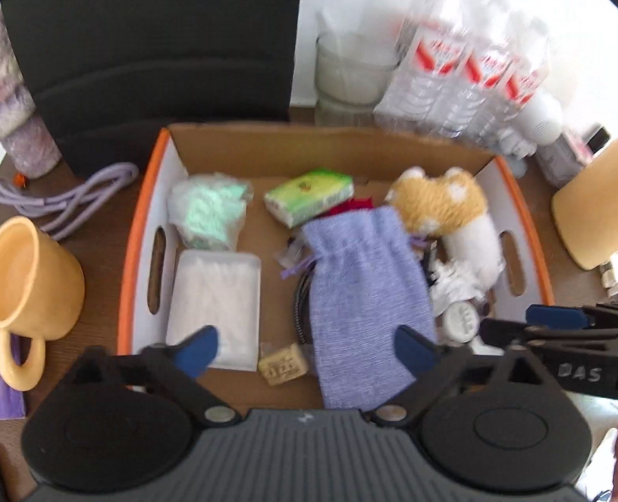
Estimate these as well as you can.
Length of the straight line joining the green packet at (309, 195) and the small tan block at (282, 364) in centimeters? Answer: 13.4cm
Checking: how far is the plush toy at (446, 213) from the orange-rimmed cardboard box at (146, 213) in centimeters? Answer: 24.4cm
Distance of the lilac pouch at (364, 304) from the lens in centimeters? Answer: 19.7cm
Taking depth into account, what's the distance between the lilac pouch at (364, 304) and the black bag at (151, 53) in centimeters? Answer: 24.6cm
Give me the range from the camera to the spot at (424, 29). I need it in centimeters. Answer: 20.6cm
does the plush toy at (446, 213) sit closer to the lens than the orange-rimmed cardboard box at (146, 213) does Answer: no
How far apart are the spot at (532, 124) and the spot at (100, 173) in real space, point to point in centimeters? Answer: 50.4cm
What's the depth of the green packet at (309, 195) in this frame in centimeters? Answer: 23.8cm
